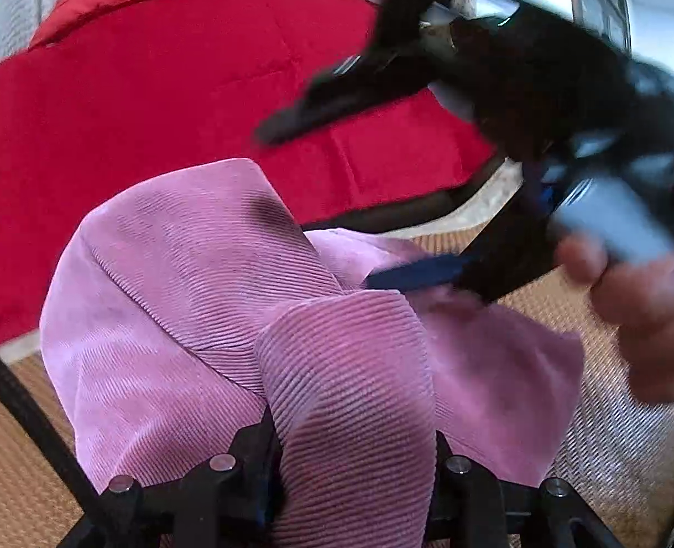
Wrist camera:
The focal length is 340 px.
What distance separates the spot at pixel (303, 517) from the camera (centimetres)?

Estimated at 5.8 cm.

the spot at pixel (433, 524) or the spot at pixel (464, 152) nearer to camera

The spot at pixel (433, 524), I think.

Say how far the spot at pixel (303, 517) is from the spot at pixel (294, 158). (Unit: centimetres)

That's roughly 41.8 cm.

